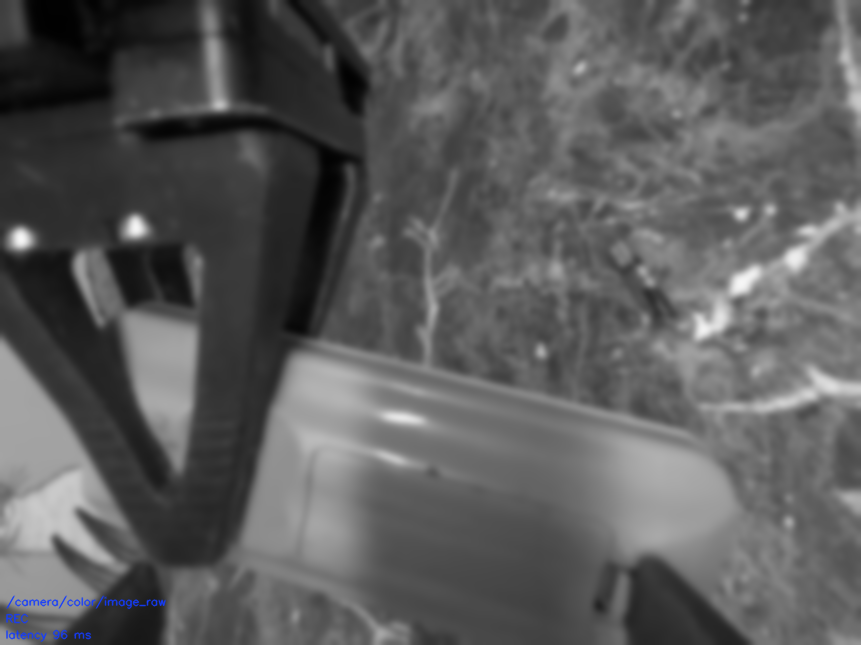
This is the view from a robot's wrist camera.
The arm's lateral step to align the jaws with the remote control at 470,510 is 0.6 inches right.
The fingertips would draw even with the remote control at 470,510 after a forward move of 0.3 inches.
